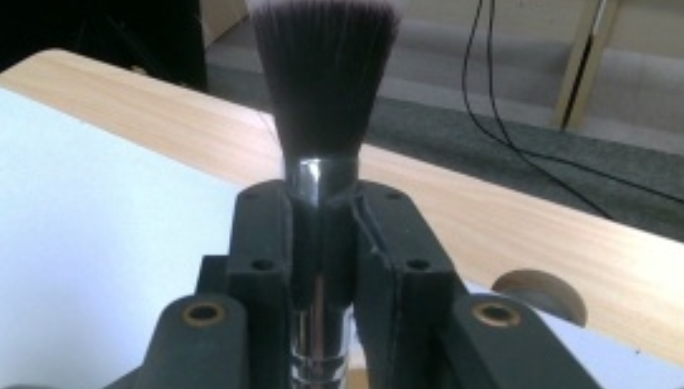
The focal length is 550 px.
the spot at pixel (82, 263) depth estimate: 31.5 cm
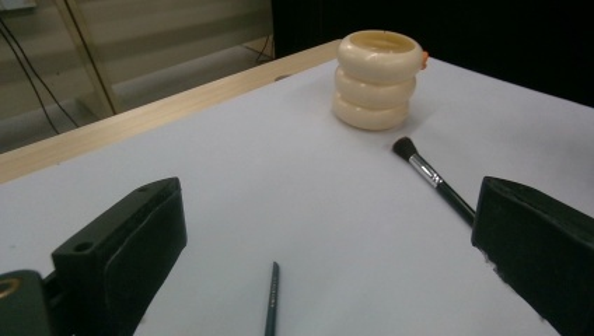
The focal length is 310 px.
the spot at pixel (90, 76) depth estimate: 126.6 cm
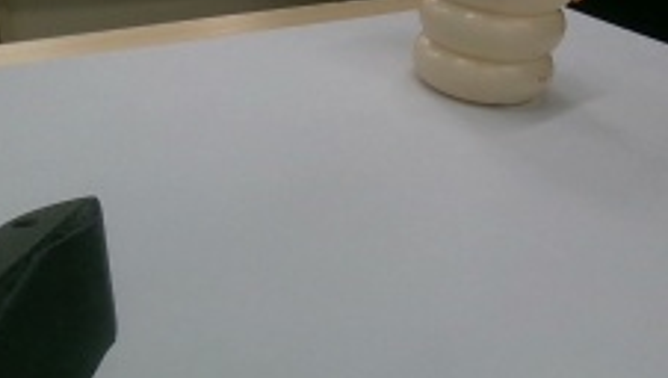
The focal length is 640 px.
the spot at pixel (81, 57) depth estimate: 44.6 cm
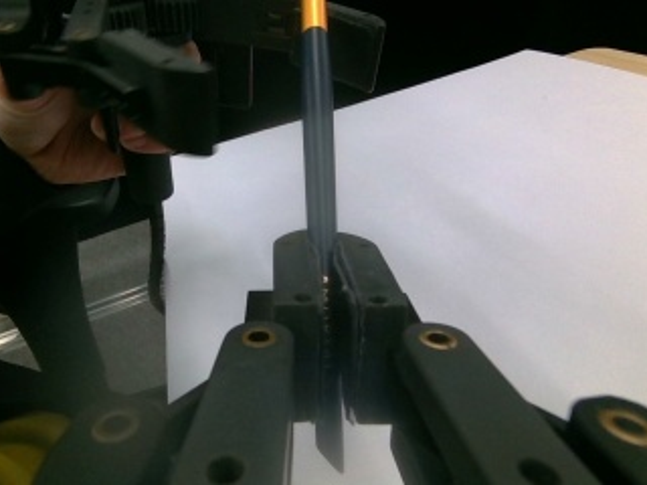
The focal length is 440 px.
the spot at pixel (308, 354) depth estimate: 7.9 cm
